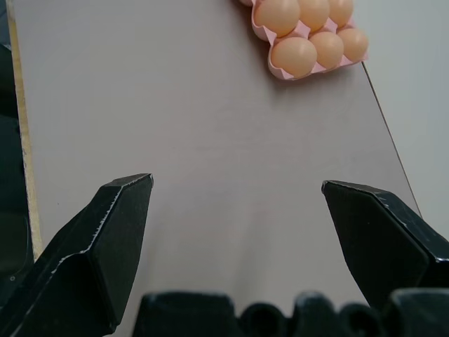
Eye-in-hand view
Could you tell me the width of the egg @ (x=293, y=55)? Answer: roughly 4.3cm
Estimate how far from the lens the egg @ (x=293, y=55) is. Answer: roughly 26.5cm
